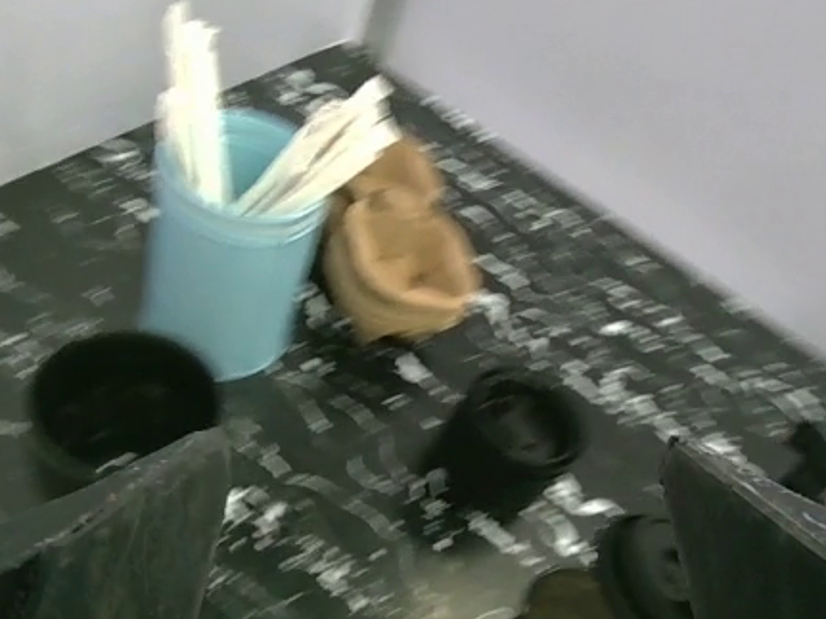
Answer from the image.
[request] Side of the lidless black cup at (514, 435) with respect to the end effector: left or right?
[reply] right
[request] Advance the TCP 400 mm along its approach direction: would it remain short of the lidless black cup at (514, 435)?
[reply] No.
